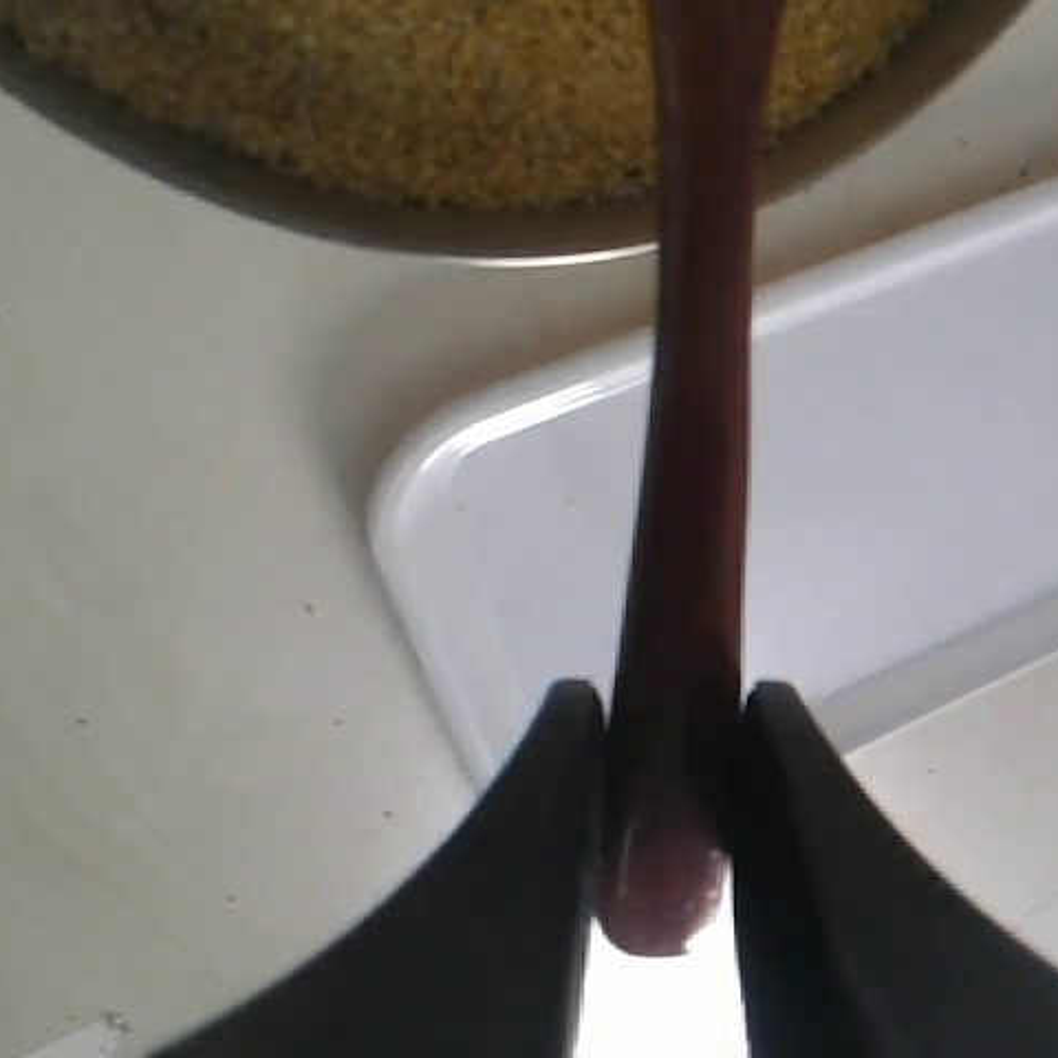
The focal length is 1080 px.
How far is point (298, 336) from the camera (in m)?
0.201
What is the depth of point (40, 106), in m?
0.102
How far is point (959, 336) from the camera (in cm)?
27.9
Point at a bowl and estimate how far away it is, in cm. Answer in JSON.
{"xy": [532, 241], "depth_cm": 13.1}
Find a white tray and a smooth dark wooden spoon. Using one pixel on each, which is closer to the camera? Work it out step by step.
White tray: at (1001, 395), depth: about 30.2 cm
Smooth dark wooden spoon: at (713, 45), depth: about 10.5 cm
Compare the depths: 10.5 < 30.2
Answer: smooth dark wooden spoon
